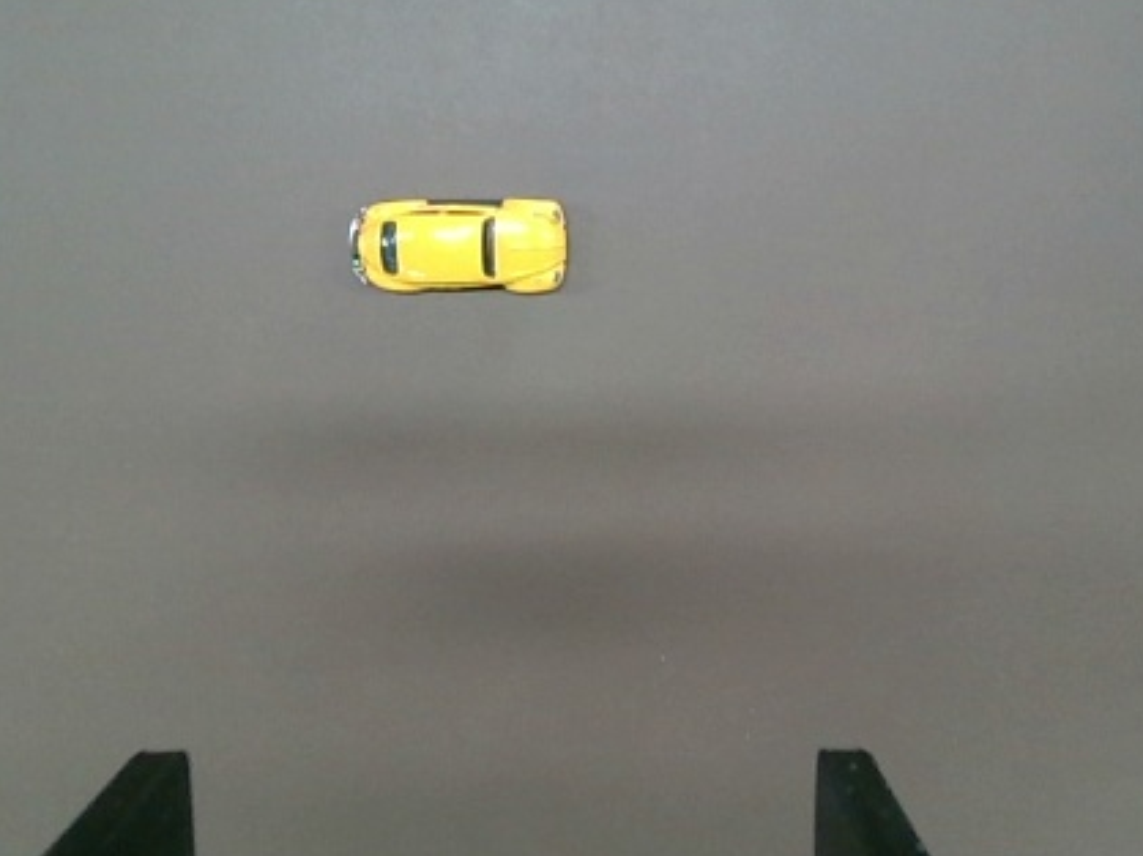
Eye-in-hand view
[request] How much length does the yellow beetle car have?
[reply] about 0.108 m
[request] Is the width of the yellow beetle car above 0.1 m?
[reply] no
